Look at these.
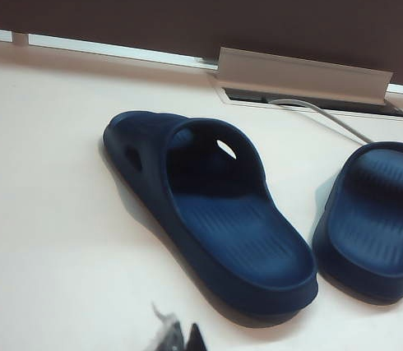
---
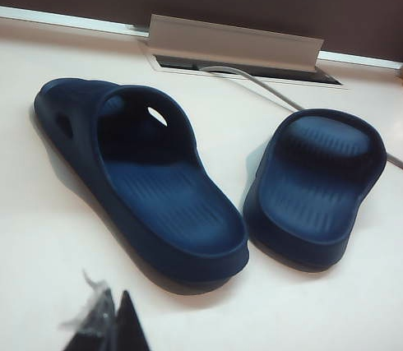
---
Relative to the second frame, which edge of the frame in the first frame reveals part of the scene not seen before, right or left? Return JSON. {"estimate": "left"}
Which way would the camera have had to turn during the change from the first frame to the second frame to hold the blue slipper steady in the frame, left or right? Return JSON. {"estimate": "left"}
